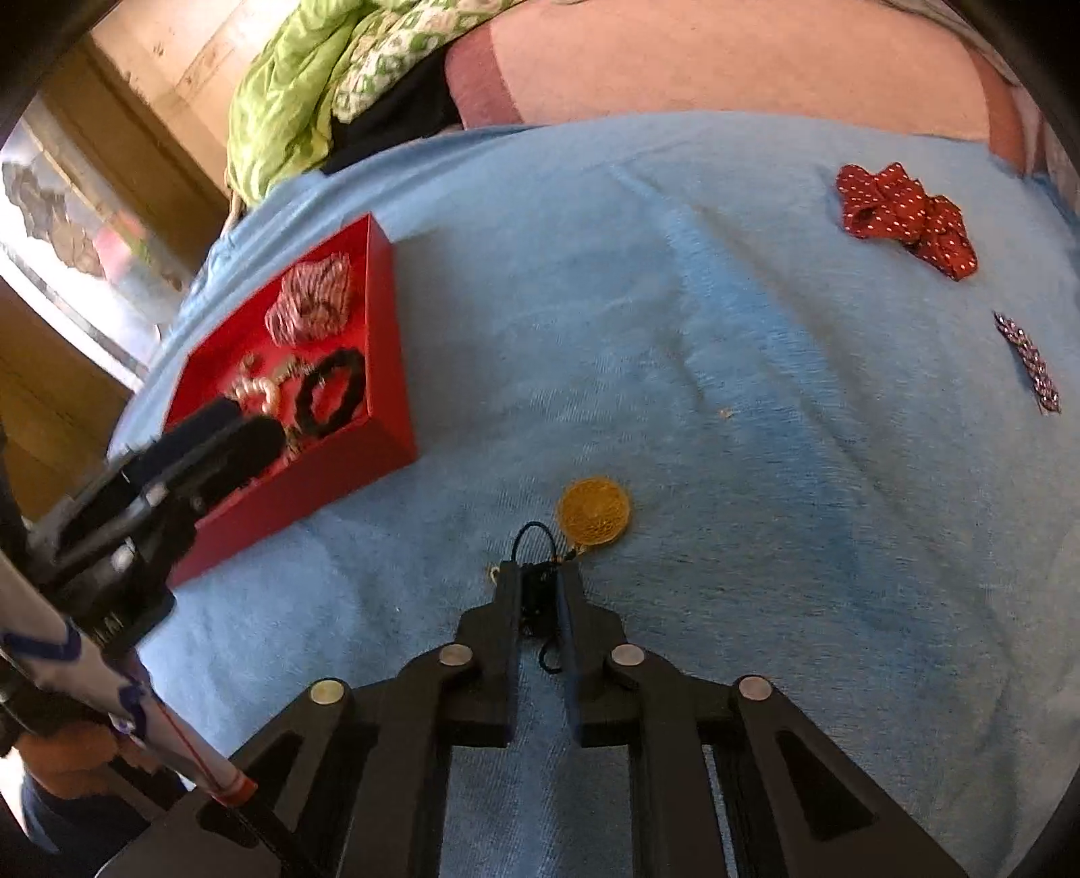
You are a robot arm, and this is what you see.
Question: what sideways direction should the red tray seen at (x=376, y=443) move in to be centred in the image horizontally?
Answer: right

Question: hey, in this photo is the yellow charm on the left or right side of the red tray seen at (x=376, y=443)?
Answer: right

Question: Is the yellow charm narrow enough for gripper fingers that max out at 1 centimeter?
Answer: nope

